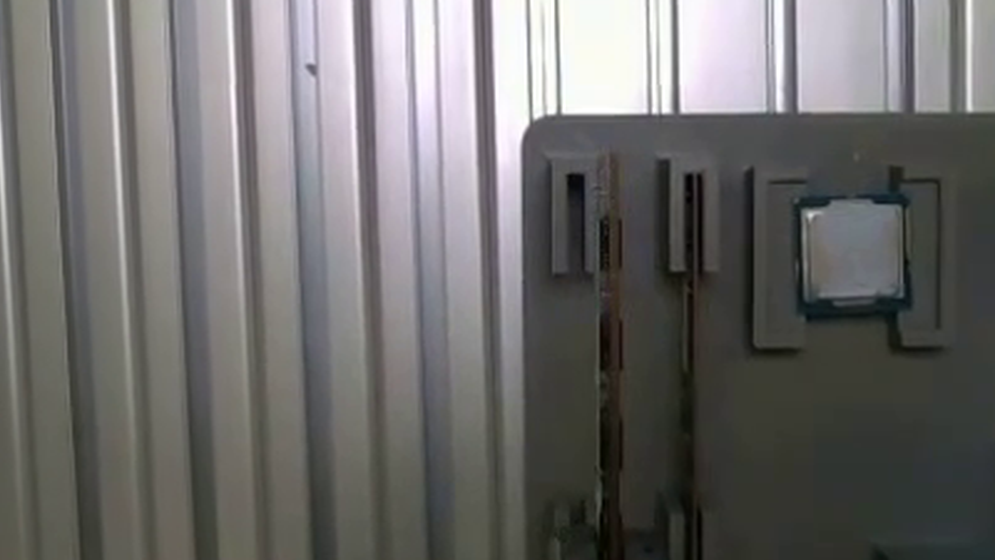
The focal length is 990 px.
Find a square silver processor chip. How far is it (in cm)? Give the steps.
Pixel: (851, 237)
Edge pixels: (853, 200), (853, 309)
Size in the image = 309 - 200 = 109 px
Real size ~ 3.5 cm
Depth = focal length * real size / size in the image = 990 * 3.5 / 109 = 31.8 cm
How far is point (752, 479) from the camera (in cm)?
32.5
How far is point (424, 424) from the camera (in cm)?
32.9
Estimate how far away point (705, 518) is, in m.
0.325
